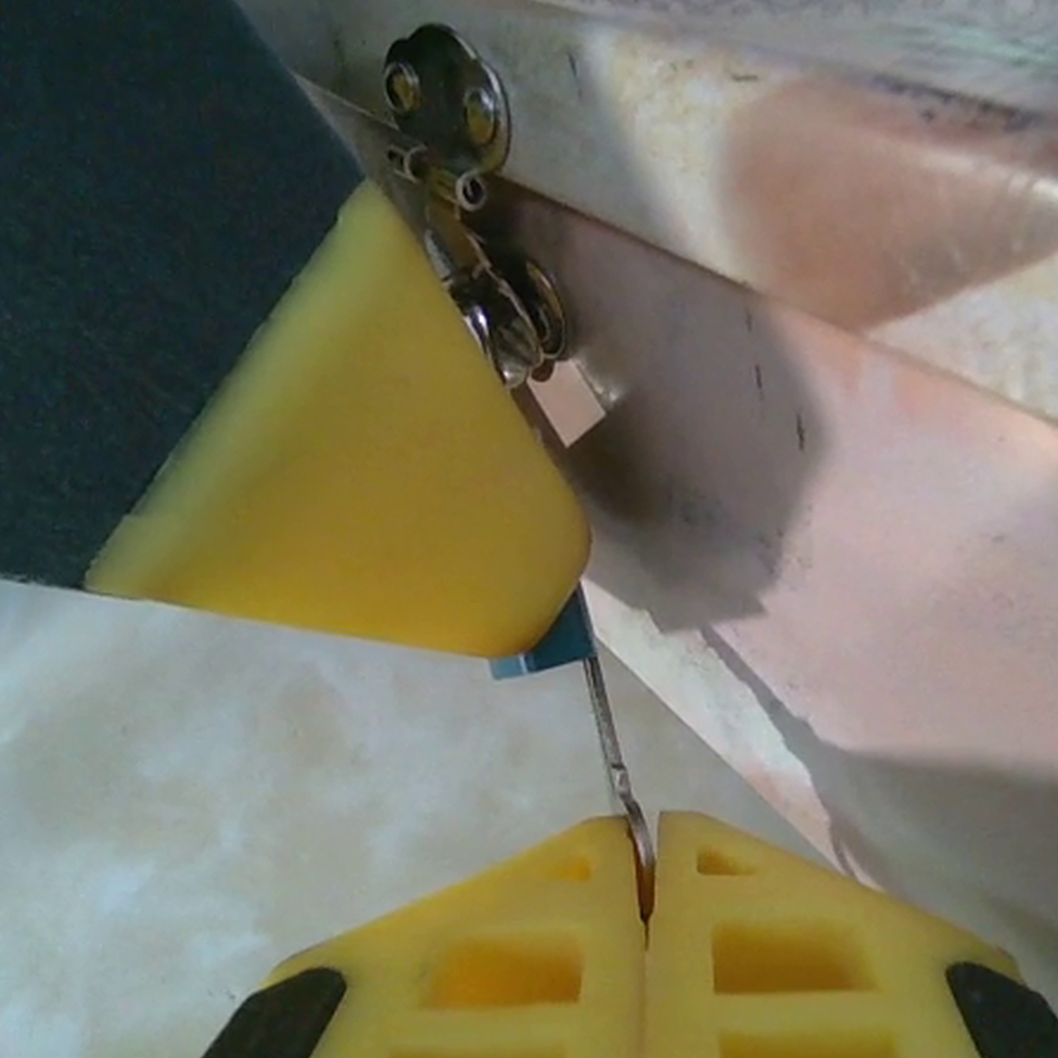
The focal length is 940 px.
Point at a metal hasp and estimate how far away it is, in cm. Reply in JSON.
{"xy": [444, 96], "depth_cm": 8.7}
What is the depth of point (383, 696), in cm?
18.9
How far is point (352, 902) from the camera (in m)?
0.163
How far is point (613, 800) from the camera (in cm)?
16.4
